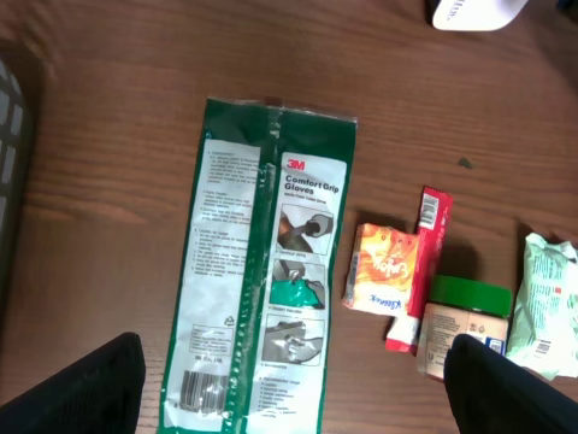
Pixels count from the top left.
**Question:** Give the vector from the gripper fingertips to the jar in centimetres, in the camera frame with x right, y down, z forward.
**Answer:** (14.3, 3.6, 21.4)

